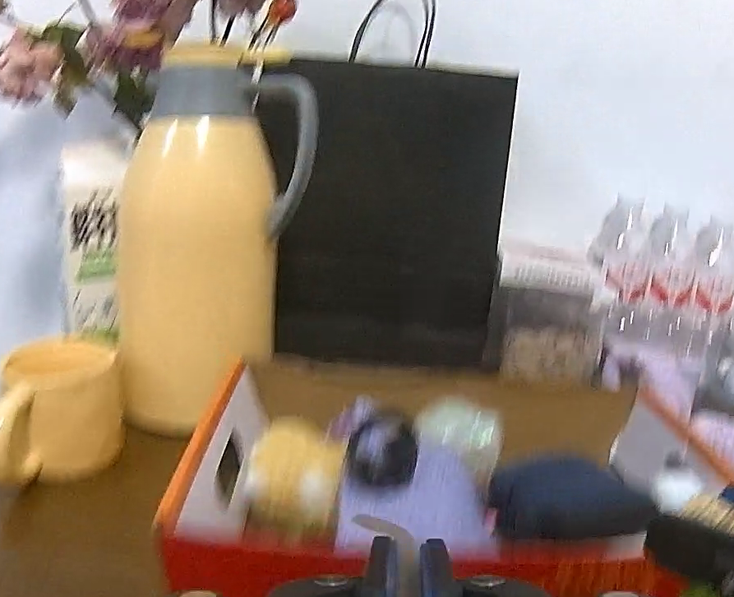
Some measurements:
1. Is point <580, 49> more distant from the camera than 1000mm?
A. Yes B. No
B. No
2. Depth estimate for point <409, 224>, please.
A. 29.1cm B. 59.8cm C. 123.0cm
B. 59.8cm
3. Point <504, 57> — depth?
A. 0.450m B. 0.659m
B. 0.659m
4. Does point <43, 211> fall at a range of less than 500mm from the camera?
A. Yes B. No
B. No
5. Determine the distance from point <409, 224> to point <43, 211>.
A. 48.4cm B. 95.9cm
A. 48.4cm
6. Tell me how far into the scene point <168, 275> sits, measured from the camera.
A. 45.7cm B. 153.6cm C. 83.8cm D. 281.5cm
A. 45.7cm
